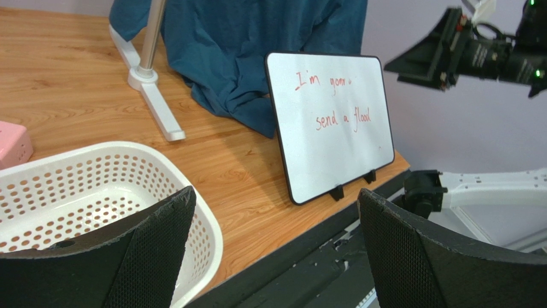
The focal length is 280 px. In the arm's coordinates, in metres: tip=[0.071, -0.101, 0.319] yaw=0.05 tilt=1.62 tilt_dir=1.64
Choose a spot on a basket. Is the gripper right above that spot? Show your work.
Basket: pixel (71, 191)
Spot straight below the gripper: below the picture
Error right in the picture ≈ -0.185 m
Error up in the picture ≈ 0.135 m
Picture right, in the arm's axes = (cos(yaw), sin(yaw)) = (cos(0.05), sin(0.05)) = (0.999, 0.050)
Picture up, in the arm's axes = (-sin(yaw), cos(yaw)) = (-0.050, 0.999)
Move = error right * picture right + error up * picture up = -0.185 * (0.999, 0.050) + 0.135 * (-0.050, 0.999) = (-0.192, 0.126) m
Target = tip + move = (0.071, -0.101) + (-0.192, 0.126) = (-0.121, 0.025) m
Length of the move = sqrt((-0.192)^2 + 0.126^2) = 0.230 m
Lined up (within 0.02 m)? 0.230 >= 0.02, so no
